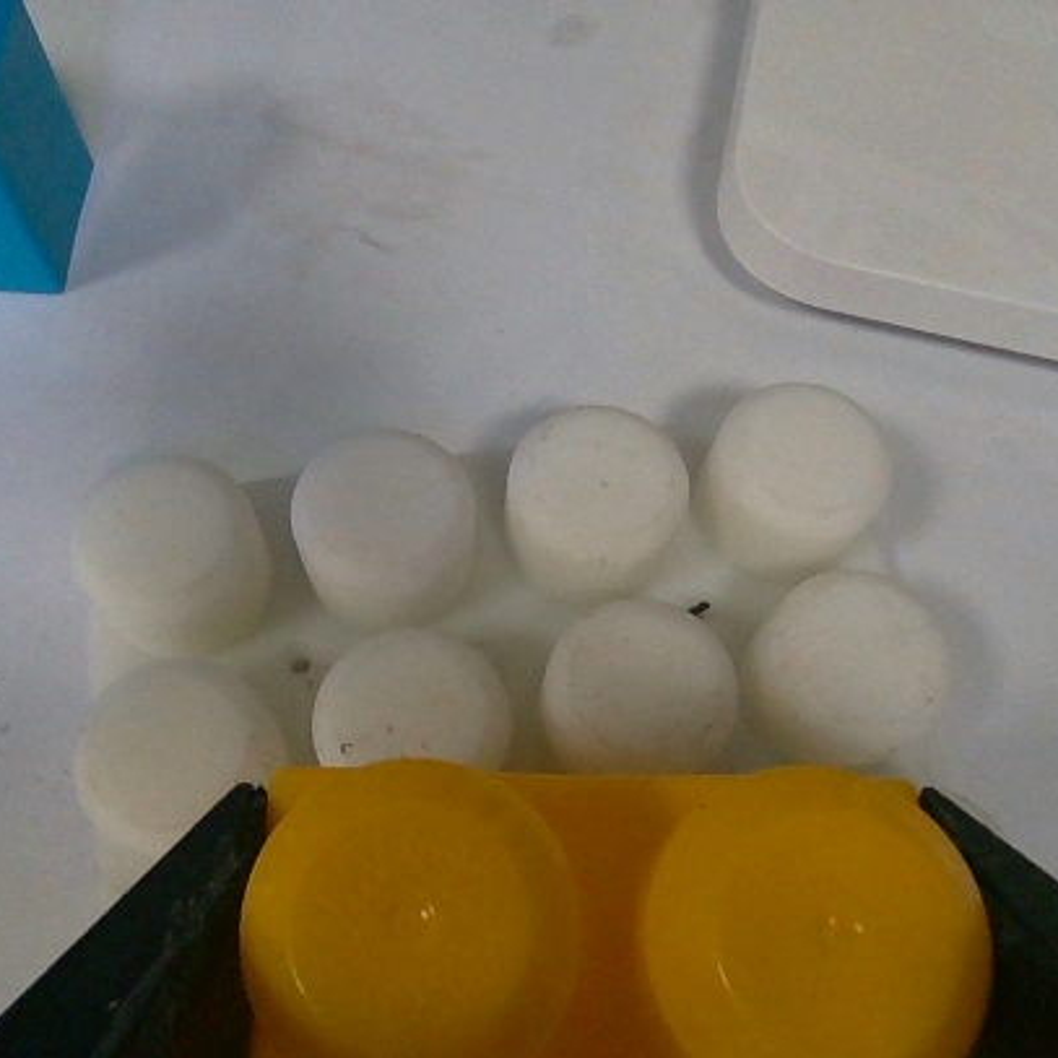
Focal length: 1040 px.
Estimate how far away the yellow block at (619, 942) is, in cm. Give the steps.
Real span ≈ 5.6 cm
Edges: (242, 935), (988, 949)
Span in pixels = √((988 - 242)² + (949 - 935)²) = 746 px
Distance = focal length × real span / span in pixels = 1040 × 5.6 / 746 = 7.8 cm
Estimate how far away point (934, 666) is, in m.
0.146
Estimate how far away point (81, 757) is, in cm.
13.4
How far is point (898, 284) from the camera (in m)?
0.183
